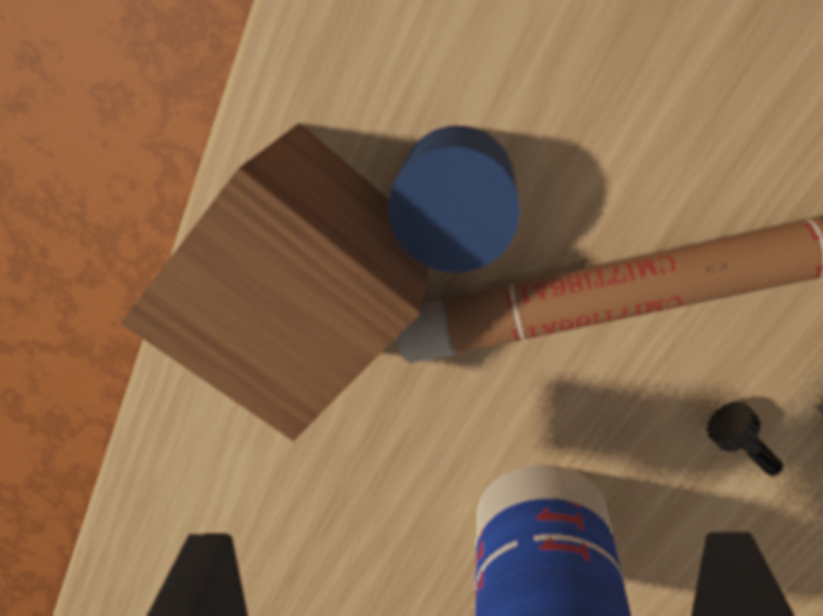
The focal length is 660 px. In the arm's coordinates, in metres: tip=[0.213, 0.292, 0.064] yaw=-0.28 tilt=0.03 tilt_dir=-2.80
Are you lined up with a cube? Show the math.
Cube: pixel (284, 284)
Going straight down, the gripper lands at: (474, 374)
Gap right in the picture ≈ -0.038 m
Gap up in the picture ≈ 0.048 m
Picture right, in the arm's axes = (cos(yaw), sin(yaw)) = (cos(-0.28), sin(-0.28)) = (0.961, -0.276)
Picture up, in the arm's axes = (-sin(yaw), cos(yaw)) = (0.276, 0.961)
Move = gap right × picture right + gap up × picture up = -0.038 × (0.961, -0.276) + 0.048 × (0.276, 0.961) = (-0.023, 0.057) m
Target = tip + move = (0.213, 0.292) + (-0.023, 0.057) = (0.190, 0.349) m
Length of the move = √((-0.023)² + 0.057²) = 0.061 m
Lined up (within 0.02 m)? 0.061 ≥ 0.02, so no
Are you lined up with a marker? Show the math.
Marker: pixel (655, 282)
Going straight down, the gripper lands at: (474, 374)
Gap right in the picture ≈ 0.045 m
Gap up in the picture ≈ 0.037 m
Picture right, in the arm's axes = (cos(yaw), sin(yaw)) = (cos(-0.28), sin(-0.28)) = (0.961, -0.276)
Picture up, in the arm's axes = (-sin(yaw), cos(yaw)) = (0.276, 0.961)
Move = gap right × picture right + gap up × picture up = 0.045 × (0.961, -0.276) + 0.037 × (0.276, 0.961) = (0.053, 0.023) m
Target = tip + move = (0.213, 0.292) + (0.053, 0.023) = (0.266, 0.315) m
Length of the move = √(0.053² + 0.023²) = 0.058 m
Lined up (within 0.02 m)? 0.058 ≥ 0.02, so no
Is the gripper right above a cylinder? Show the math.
Cylinder: pixel (454, 200)
Going straight down, the gripper lands at: (474, 374)
Gap right in the picture ≈ -0.004 m
Gap up in the picture ≈ 0.060 m
Picture right, in the arm's axes = (cos(yaw), sin(yaw)) = (cos(-0.28), sin(-0.28)) = (0.961, -0.276)
Picture up, in the arm's axes = (-sin(yaw), cos(yaw)) = (0.276, 0.961)
Move = gap right × picture right + gap up × picture up = -0.004 × (0.961, -0.276) + 0.060 × (0.276, 0.961) = (0.013, 0.059) m
Target = tip + move = (0.213, 0.292) + (0.013, 0.059) = (0.226, 0.351) m
Length of the move = √(0.013² + 0.059²) = 0.060 m
Lined up (within 0.02 m)? 0.060 ≥ 0.02, so no
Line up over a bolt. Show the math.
Bolt: pixel (742, 432)
Going straight down, the gripper lands at: (474, 374)
Gap right in the picture ≈ 0.073 m
Gap up in the picture ≈ -0.009 m
Picture right, in the arm's axes = (cos(yaw), sin(yaw)) = (cos(-0.28), sin(-0.28)) = (0.961, -0.276)
Picture up, in the arm's axes = (-sin(yaw), cos(yaw)) = (0.276, 0.961)
Move = gap right × picture right + gap up × picture up = 0.073 × (0.961, -0.276) + (-0.009) × (0.276, 0.961) = (0.068, -0.029) m
Target = tip + move = (0.213, 0.292) + (0.068, -0.029) = (0.281, 0.263) m
Length of the move = √(0.068² + (-0.029)²) = 0.074 m
Already lined up (within 0.02 m)? 0.074 ≥ 0.02, so no
